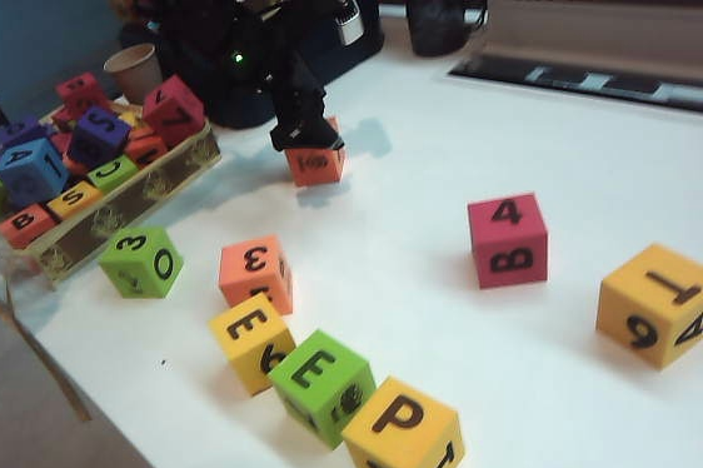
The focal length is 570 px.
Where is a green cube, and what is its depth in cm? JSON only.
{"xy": [323, 382], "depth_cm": 37.1}
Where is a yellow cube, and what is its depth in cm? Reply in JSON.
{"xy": [651, 299], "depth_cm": 34.9}
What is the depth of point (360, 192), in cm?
59.6
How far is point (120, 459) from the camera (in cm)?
136.2
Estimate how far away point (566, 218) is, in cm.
48.8
